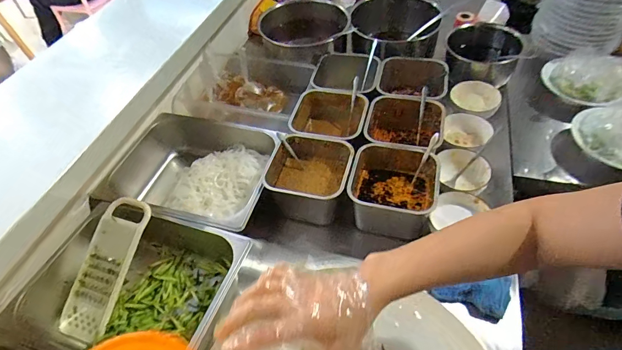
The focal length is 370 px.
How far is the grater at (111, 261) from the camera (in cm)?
66.2
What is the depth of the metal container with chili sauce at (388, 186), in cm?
73.4
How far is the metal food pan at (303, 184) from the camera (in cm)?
76.6
